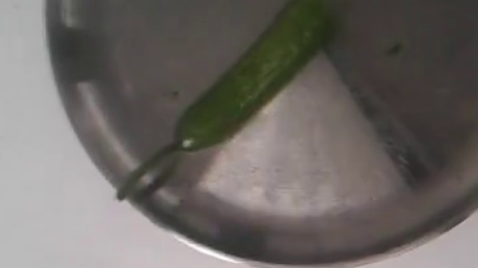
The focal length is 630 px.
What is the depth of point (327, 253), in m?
0.32
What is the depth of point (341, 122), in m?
0.32
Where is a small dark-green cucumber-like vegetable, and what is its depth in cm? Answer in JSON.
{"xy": [303, 28], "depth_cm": 30.0}
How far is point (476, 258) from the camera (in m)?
0.32
